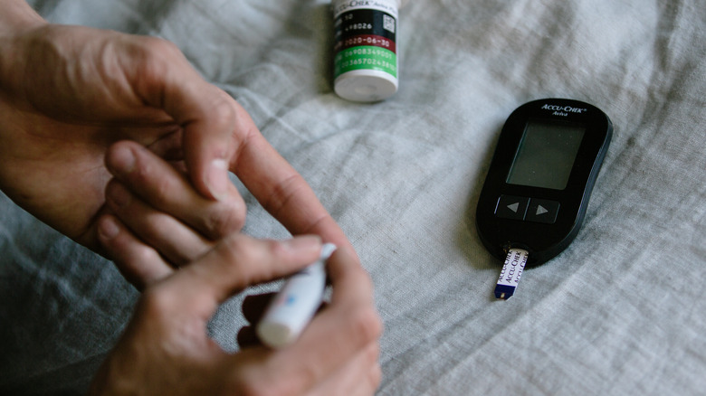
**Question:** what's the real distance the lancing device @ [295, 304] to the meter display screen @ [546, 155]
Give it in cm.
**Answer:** 20.7cm

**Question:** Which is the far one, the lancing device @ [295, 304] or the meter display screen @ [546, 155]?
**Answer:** the meter display screen

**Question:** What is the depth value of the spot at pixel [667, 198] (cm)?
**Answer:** 46.8cm

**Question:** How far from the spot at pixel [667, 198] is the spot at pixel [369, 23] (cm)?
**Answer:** 20.6cm

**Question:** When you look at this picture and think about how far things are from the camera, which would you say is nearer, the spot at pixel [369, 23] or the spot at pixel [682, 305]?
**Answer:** the spot at pixel [682, 305]

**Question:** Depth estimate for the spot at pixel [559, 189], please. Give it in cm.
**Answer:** 48.9cm

